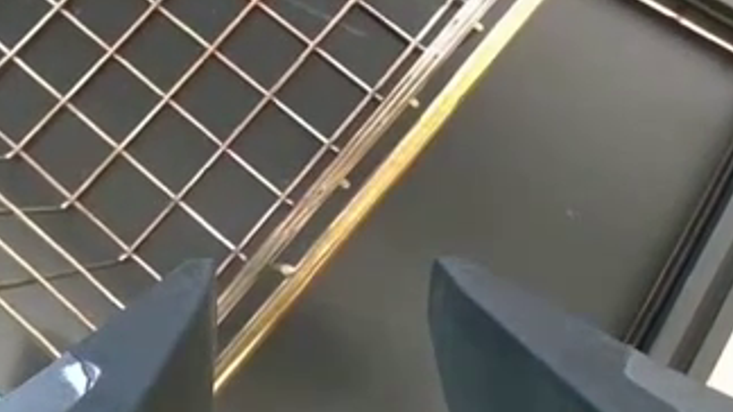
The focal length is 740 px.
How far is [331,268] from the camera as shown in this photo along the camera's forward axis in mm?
273

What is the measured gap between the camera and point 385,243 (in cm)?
27.6

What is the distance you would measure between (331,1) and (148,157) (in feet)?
0.316

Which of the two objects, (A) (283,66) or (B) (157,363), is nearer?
(B) (157,363)

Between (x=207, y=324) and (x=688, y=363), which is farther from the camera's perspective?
(x=688, y=363)

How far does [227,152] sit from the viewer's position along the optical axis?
0.912 feet

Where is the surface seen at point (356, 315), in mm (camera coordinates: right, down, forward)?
(-5, 40, 270)

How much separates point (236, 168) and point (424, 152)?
7.2cm

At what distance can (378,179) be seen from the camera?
148 mm

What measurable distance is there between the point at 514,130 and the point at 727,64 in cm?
8.9

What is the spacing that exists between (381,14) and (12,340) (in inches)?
7.25

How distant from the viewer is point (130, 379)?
2.60 inches

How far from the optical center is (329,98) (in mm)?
286

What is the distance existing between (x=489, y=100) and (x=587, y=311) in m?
0.085

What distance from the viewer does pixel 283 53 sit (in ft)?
0.945

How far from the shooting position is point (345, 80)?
287 mm

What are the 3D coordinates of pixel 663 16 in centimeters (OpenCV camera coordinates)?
(11.6, -7.5, 30.1)

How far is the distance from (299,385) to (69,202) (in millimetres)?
111

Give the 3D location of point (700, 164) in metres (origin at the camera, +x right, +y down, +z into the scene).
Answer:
(0.124, -0.016, 0.293)

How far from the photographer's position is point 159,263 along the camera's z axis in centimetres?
26.9

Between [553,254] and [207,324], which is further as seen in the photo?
[553,254]
